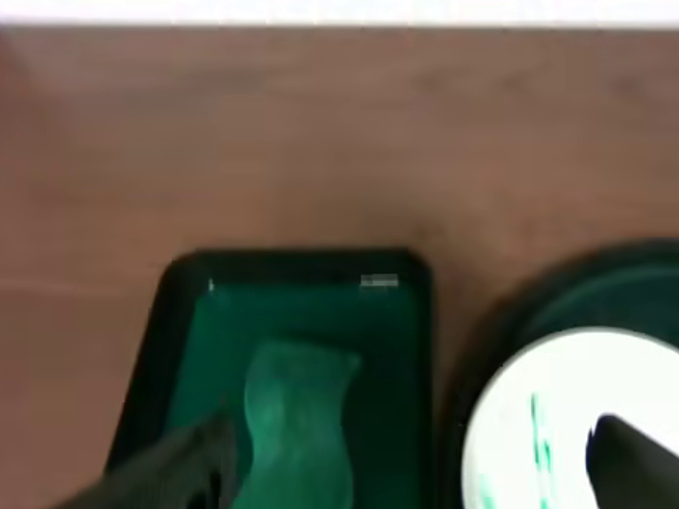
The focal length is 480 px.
the small rectangular tray at 338,296 lateral displacement from the fingertips ... 55 mm left
the small rectangular tray at 338,296 forward separation from the jaw tips along the approach axis ... 244 mm
